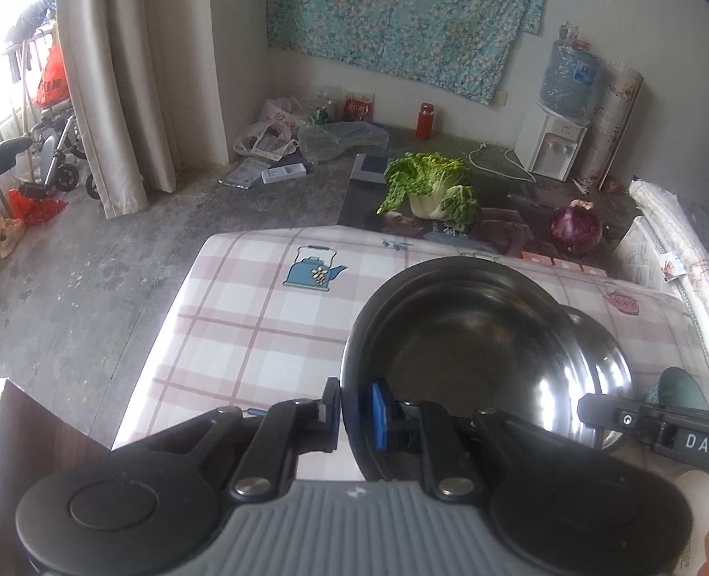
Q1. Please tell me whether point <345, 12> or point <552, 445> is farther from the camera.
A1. Point <345, 12>

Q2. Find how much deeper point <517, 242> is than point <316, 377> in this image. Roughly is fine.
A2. 23 cm

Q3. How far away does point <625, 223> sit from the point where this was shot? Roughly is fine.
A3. 138 cm

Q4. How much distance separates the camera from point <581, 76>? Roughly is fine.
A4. 113 cm

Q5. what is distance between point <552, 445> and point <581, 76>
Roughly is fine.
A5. 181 cm

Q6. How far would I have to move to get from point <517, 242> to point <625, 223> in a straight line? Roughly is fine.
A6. 145 cm

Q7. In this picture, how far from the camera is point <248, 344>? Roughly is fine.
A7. 32 cm

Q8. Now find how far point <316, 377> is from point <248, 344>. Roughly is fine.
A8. 8 cm

